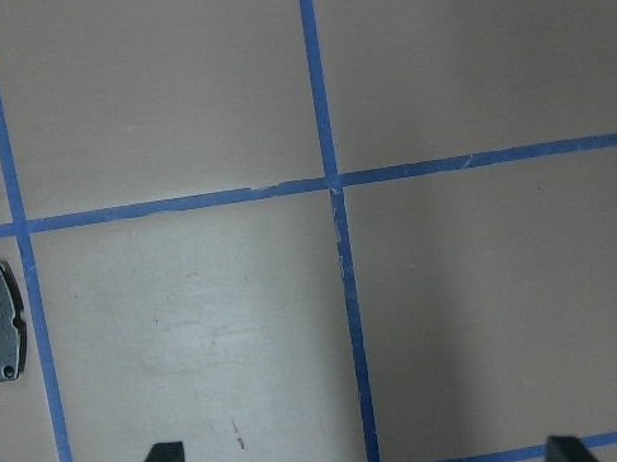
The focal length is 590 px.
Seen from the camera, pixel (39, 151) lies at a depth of 44 centimetres.
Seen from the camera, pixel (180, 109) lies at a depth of 44 centimetres.
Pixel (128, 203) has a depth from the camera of 45 centimetres.
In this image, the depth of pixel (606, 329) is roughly 46 centimetres.
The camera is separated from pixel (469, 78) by 44 centimetres.
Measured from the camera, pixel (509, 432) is 47 centimetres away.
